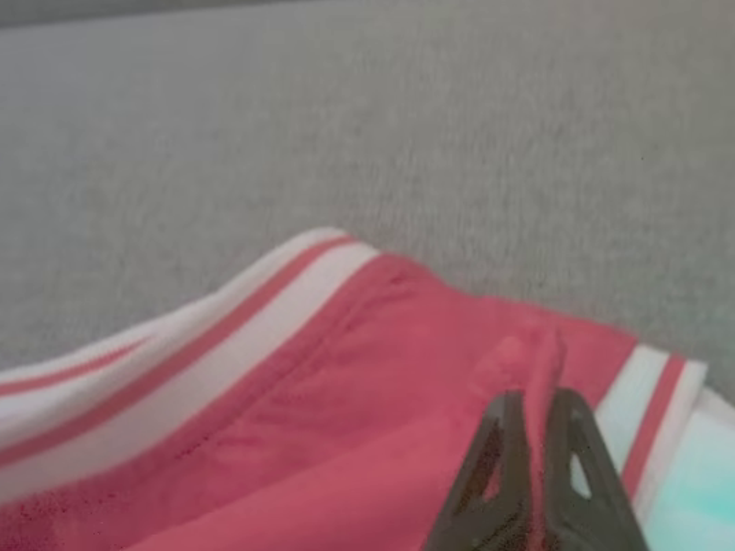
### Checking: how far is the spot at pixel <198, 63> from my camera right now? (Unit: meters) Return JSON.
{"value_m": 0.248}

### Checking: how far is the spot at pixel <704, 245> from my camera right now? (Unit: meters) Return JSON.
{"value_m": 0.148}

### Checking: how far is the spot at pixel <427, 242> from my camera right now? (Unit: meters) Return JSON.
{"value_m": 0.169}

